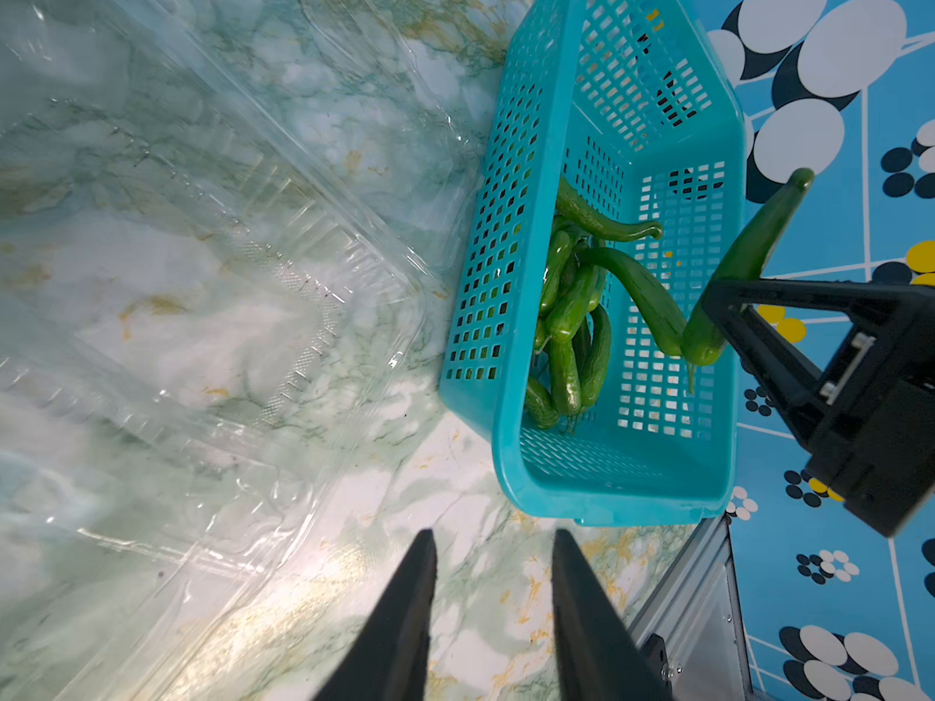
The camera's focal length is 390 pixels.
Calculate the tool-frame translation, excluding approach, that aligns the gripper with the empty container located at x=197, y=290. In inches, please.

left: 5.1 in, then up: 0.9 in

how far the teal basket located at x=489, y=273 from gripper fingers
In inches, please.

~5.9 in

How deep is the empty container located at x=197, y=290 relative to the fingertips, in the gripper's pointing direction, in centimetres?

~10.1 cm

